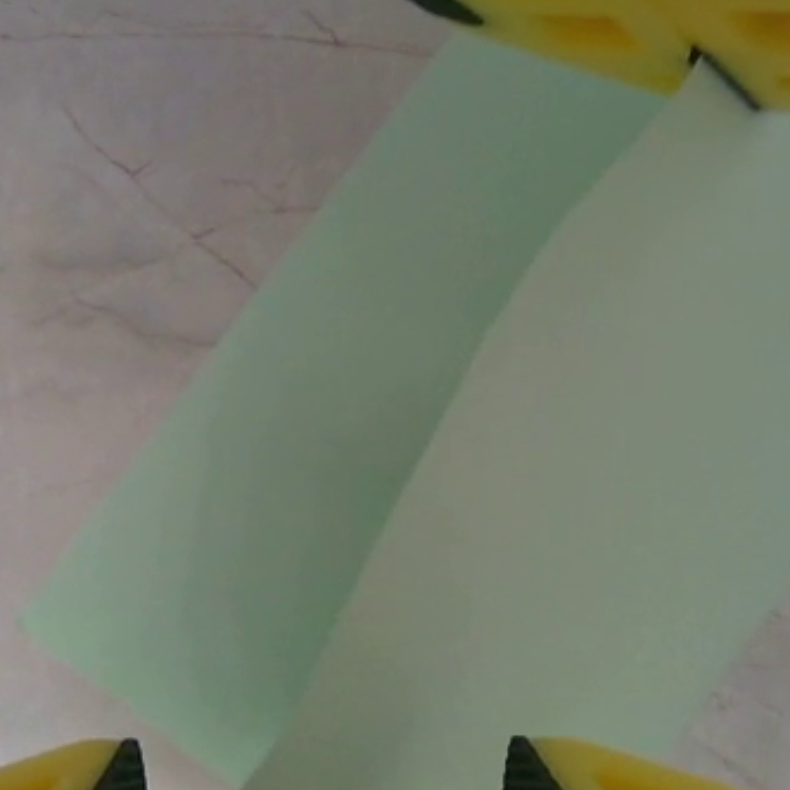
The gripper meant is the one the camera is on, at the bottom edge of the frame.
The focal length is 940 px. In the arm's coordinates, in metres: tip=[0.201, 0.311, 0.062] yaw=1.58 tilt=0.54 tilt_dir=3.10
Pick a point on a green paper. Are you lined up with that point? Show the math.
Green paper: at (195, 596)
Where the gripper would land: (312, 688)
Gap right in the picture ~ -0.018 m
Gap up in the picture ~ 0.014 m
Picture right, in the arm's axes = (cos(yaw), sin(yaw)) = (cos(1.58), sin(1.58)) = (-0.009, 1.000)
Picture up, in the arm's axes = (-sin(yaw), cos(yaw)) = (-1.000, -0.009)
Move = gap right * picture right + gap up * picture up = -0.018 * (-0.009, 1.000) + 0.014 * (-1.000, -0.009) = (-0.014, -0.018) m
New position = tip + move = (0.201, 0.311) + (-0.014, -0.018) = (0.187, 0.293) m
Length of the move = sqrt((-0.014)**2 + (-0.018)**2) = 0.023 m
Lined up (within 0.02 m)? 0.023 >= 0.02, so no
